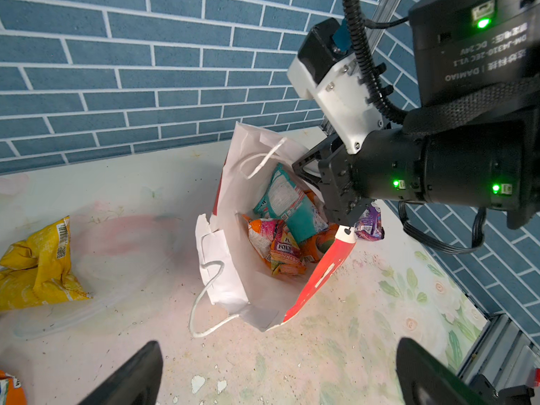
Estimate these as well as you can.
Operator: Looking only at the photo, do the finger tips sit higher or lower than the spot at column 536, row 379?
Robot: higher
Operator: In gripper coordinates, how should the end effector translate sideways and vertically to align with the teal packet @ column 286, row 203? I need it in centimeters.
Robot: right: 1.6 centimeters, down: 6.9 centimeters
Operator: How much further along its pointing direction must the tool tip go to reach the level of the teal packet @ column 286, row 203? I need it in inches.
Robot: around 10.9 inches
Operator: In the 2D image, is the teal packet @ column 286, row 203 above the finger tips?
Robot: yes
